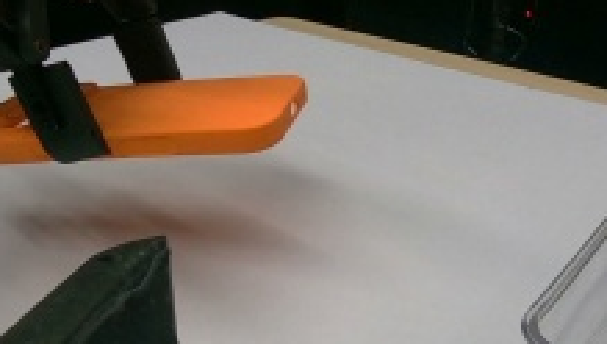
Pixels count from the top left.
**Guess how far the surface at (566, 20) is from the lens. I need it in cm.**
~197.7 cm

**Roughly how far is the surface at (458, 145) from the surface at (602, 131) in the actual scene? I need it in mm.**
~105 mm

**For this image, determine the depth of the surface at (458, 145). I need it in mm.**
~391 mm

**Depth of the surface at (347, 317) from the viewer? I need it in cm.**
~24.7 cm

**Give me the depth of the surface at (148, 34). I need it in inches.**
~12.5 in

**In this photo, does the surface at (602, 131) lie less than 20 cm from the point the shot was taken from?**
no

